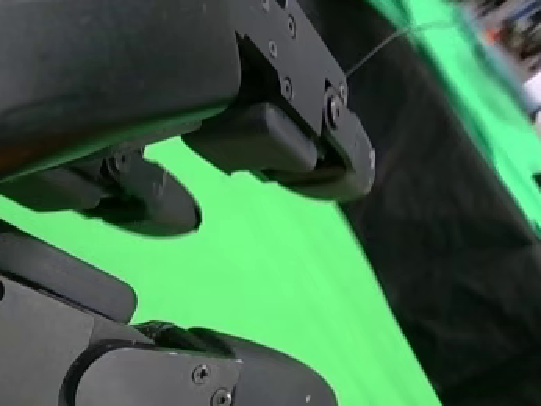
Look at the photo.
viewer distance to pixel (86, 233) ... 0.326 metres
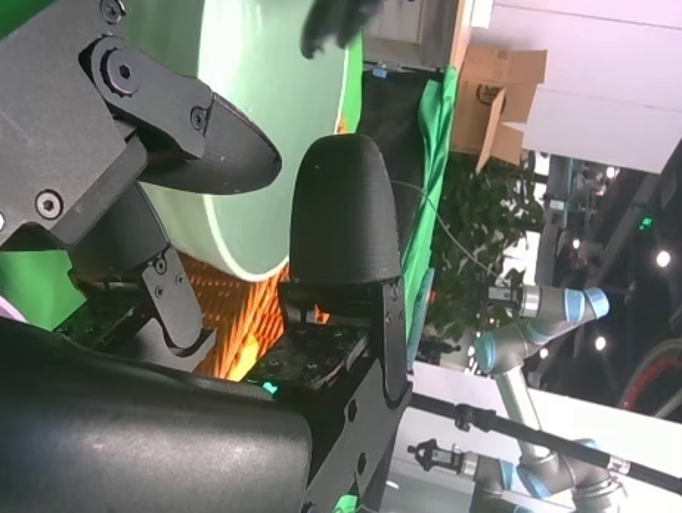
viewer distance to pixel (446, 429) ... 2.059 metres
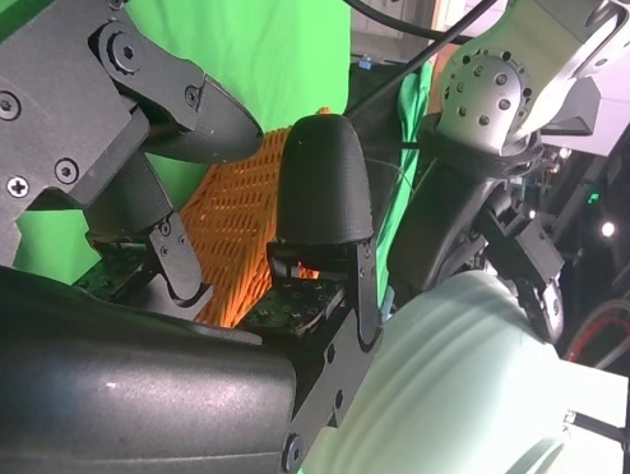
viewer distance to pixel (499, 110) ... 0.283 metres
